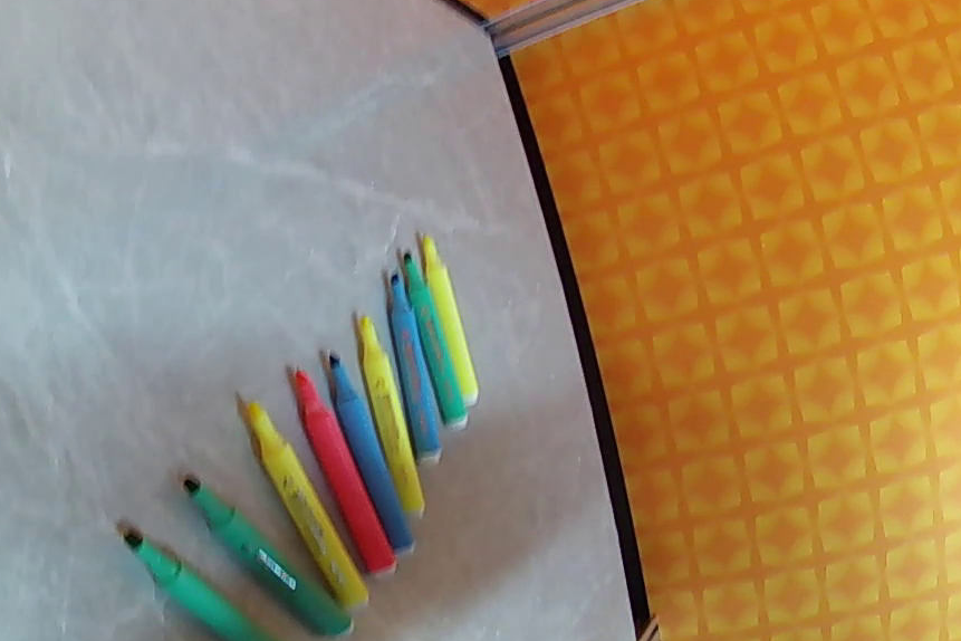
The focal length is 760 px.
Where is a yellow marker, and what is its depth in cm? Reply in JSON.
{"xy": [282, 469], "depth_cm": 35.7}
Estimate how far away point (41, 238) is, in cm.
28.3
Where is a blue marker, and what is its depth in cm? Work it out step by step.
Location: (353, 413)
Opposite edges: (330, 354), (407, 552)
Size in the image = sqrt((407 - 330)^2 + (552 - 354)^2) = 212 px
True size: about 12.0 cm
Depth = focal length * true size / size in the image = 760 * 12.0 / 212 = 43.0 cm
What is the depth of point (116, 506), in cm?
28.4
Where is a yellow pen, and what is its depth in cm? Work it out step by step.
Location: (436, 275)
Opposite edges: (425, 236), (473, 404)
Size in the image = sqrt((473 - 425)^2 + (404 - 236)^2) = 175 px
True size: about 12.3 cm
Depth = focal length * true size / size in the image = 760 * 12.3 / 175 = 53.4 cm
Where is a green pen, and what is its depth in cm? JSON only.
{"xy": [303, 596], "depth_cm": 34.3}
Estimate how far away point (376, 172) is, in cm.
51.6
